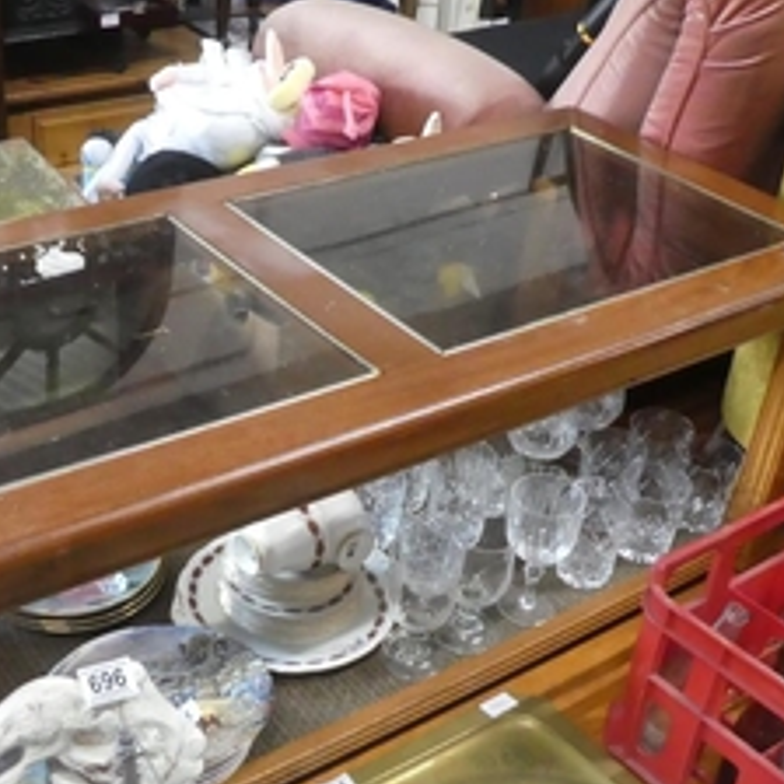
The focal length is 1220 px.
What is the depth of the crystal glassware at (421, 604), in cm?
116.4
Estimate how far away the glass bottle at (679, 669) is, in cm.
103.5
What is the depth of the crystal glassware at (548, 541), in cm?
121.0
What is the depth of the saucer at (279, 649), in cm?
114.0
